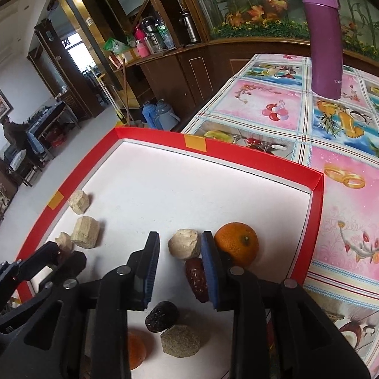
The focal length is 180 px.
Of pixel (274, 87) and pixel (231, 53), which has the smaller depth?
Answer: Pixel (274, 87), it seems.
Which lies at a shorter distance from the camera: the round beige chunk at (181, 341) or pixel (202, 196)?
Answer: The round beige chunk at (181, 341), I think.
Pixel (93, 140) further away than the dark date at (162, 316)?
Answer: Yes
Which of these two is further from the camera: pixel (284, 70), pixel (113, 174)?
Answer: I think pixel (284, 70).
Please tell me the depth of pixel (153, 340) as seen from the camera. [cm] Round it.
Answer: I'd estimate 10 centimeters.
If you stretched a string from the round beige chunk at (181, 341) straight to the dark date at (162, 316), how long would it be (cm)? Round it.
Answer: The distance is about 2 centimeters.
